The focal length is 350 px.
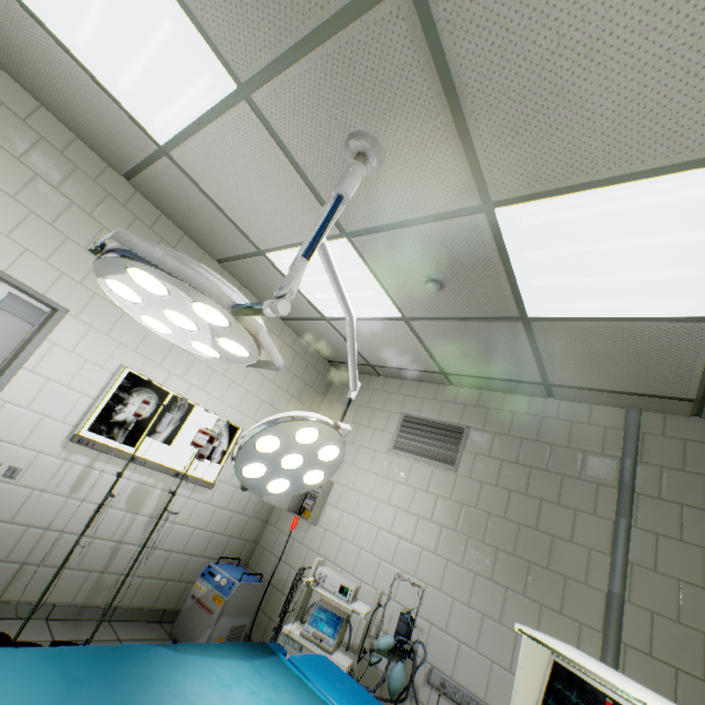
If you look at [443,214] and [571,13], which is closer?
[571,13]

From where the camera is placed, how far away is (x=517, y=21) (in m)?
1.21

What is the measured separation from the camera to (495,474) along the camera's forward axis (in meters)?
3.31

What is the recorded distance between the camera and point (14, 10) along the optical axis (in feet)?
6.44

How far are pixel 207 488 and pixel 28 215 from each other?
2.85 meters

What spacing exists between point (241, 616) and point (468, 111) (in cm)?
421

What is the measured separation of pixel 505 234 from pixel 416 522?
2.77m

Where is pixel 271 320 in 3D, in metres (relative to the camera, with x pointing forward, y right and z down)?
(4.26, -0.98, -0.39)

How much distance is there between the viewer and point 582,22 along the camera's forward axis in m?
1.15

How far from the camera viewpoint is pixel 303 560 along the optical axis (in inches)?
152

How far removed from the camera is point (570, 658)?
1.31m

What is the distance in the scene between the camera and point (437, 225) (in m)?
2.11

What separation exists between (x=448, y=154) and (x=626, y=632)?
3205 mm

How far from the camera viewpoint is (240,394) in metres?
4.00

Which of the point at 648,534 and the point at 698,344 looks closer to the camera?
the point at 698,344

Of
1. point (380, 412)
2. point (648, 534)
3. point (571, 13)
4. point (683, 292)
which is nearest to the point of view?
point (571, 13)

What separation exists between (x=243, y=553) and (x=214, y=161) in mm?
4091

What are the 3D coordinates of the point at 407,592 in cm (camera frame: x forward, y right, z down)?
(317, 49, 215)

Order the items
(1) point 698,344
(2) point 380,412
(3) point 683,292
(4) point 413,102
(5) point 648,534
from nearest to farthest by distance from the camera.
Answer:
(4) point 413,102
(3) point 683,292
(1) point 698,344
(5) point 648,534
(2) point 380,412

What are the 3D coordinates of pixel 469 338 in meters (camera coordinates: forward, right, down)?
(3.04, 1.01, -0.12)

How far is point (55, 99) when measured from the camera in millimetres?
2473

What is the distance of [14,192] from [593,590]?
503cm

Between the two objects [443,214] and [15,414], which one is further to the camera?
[15,414]
